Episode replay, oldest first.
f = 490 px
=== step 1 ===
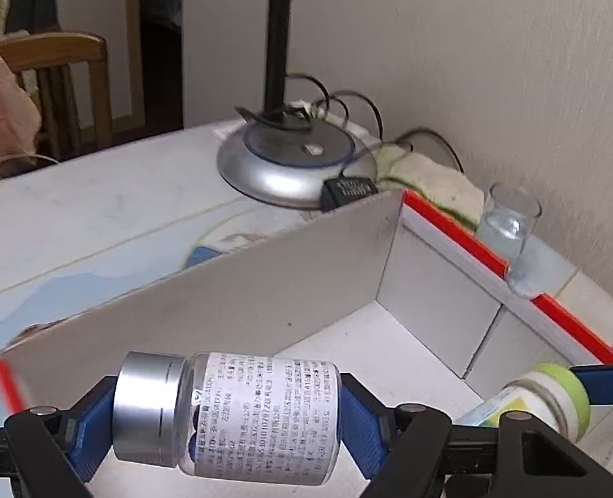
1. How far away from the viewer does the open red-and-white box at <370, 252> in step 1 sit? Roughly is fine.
14 inches
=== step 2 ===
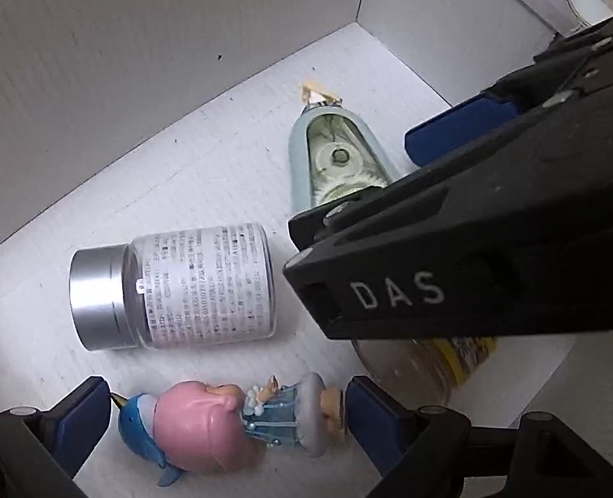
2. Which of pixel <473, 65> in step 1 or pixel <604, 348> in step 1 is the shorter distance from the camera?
Pixel <604, 348> in step 1
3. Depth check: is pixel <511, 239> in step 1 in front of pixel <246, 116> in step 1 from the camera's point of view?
Yes
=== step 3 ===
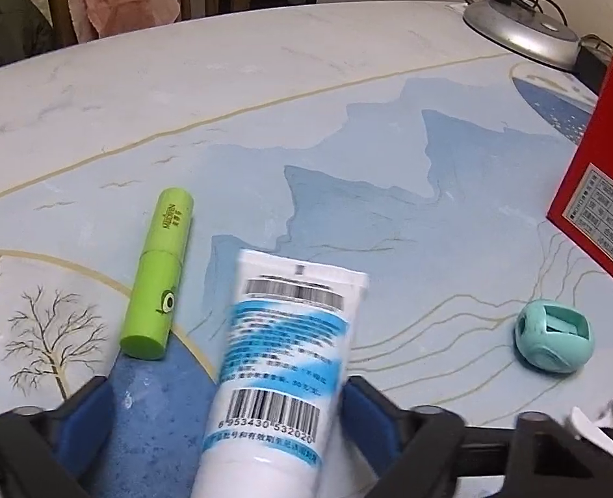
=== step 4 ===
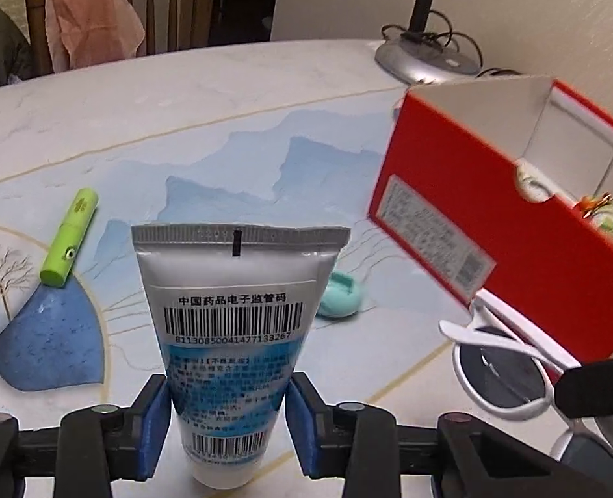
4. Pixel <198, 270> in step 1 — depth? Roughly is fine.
10 inches
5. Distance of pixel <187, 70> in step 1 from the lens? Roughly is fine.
41 inches
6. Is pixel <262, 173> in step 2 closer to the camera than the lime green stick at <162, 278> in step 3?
No
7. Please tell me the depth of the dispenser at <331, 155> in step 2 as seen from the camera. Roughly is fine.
8 inches
